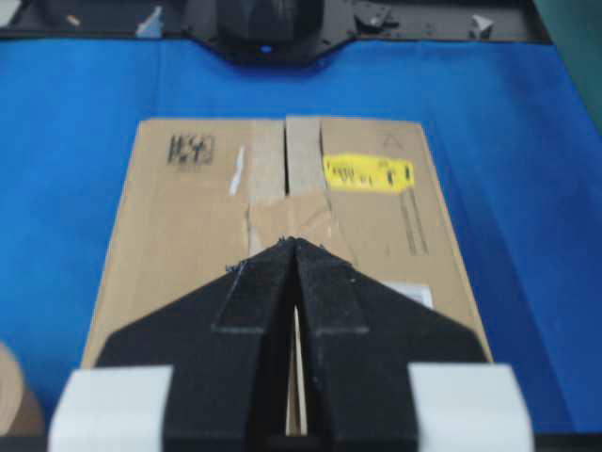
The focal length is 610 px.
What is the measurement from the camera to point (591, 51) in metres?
0.656

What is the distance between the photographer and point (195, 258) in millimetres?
353

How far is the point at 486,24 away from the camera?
2.448 ft

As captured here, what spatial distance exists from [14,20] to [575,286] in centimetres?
68.8

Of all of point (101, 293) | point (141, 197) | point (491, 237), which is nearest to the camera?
point (101, 293)

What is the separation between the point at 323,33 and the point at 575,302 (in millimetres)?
399

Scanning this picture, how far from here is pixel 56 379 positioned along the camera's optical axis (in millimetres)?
417

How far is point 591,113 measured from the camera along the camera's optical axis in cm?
64.1

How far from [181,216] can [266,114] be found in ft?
0.895

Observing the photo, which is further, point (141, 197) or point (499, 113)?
point (499, 113)

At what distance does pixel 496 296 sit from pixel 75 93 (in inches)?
18.17

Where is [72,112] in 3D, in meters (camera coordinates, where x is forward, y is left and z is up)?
(0.616, 0.226, 0.122)

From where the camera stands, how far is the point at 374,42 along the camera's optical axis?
716 mm

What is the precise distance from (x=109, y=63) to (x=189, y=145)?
0.317 metres

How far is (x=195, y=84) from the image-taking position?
65.5cm

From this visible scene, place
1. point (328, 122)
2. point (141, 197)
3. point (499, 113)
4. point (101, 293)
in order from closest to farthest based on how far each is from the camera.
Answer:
1. point (101, 293)
2. point (141, 197)
3. point (328, 122)
4. point (499, 113)

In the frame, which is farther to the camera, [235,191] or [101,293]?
[235,191]

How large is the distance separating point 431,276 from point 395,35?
0.463 meters

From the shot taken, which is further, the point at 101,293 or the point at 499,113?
the point at 499,113

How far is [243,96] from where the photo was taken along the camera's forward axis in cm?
64.1

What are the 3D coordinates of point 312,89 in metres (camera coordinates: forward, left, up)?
(0.651, -0.017, 0.153)

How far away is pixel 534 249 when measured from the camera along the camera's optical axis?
0.524 metres

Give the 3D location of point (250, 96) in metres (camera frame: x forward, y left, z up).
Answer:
(0.641, 0.049, 0.144)
